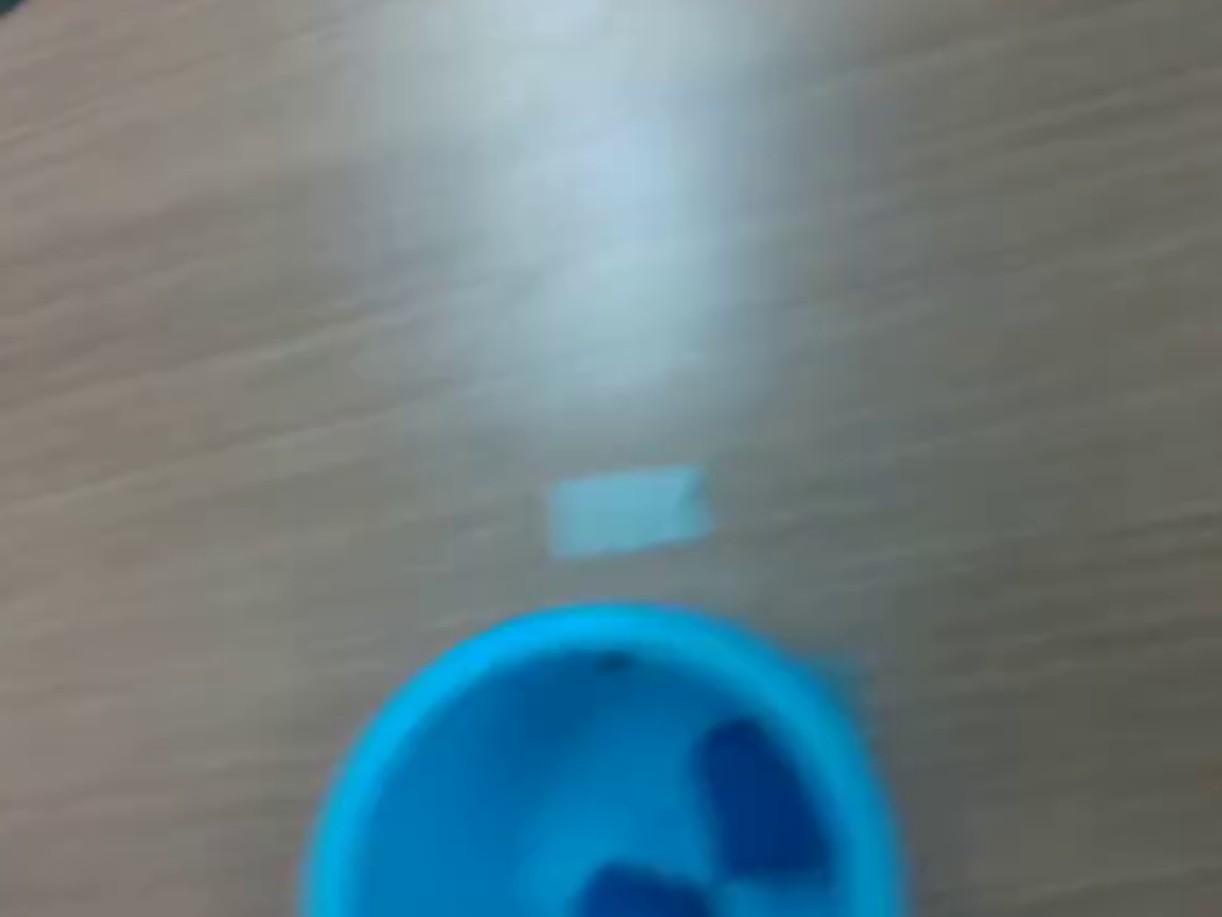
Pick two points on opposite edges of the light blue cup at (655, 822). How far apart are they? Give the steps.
Actual size ≈ 9.7 cm
Endpoints: (317, 822), (891, 822)
Size in the image = 891 - 317 = 574 px
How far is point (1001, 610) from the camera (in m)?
0.287
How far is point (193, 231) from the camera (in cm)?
31.3
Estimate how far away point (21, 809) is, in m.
0.325
